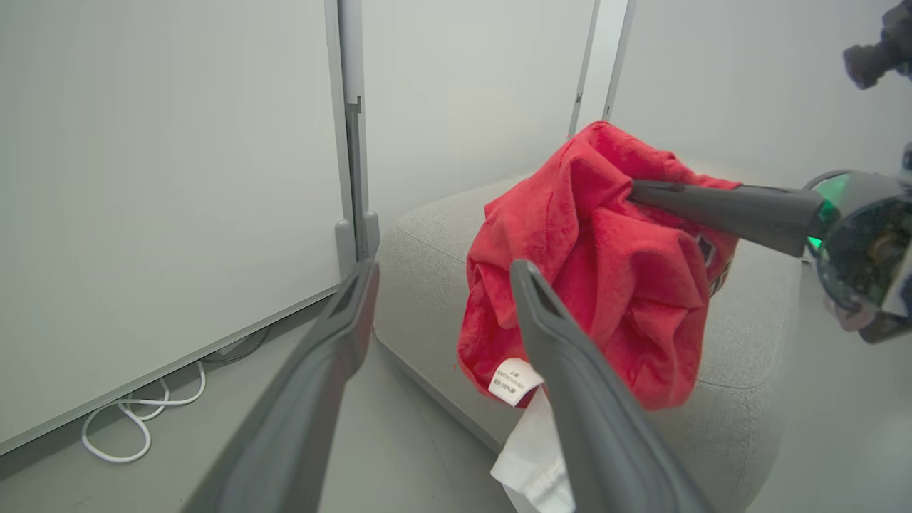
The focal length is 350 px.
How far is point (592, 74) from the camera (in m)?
1.40
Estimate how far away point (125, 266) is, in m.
0.51
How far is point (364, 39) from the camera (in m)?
0.68
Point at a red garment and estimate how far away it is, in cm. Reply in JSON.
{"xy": [615, 251], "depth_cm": 15.4}
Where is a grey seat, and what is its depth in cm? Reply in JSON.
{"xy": [723, 429], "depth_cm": 28.9}
